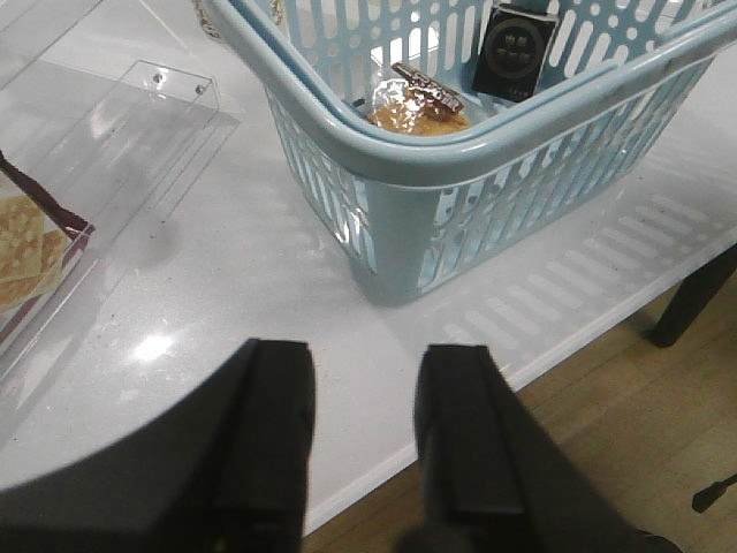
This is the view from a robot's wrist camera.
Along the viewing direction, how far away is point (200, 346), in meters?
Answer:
0.390 meters
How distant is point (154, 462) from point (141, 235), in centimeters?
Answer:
40.1 centimeters
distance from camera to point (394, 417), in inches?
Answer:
14.2 inches
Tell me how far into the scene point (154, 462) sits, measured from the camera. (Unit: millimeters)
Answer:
73 millimeters
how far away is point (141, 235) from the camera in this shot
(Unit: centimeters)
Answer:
44.3 centimeters
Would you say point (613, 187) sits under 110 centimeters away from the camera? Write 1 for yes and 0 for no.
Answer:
1
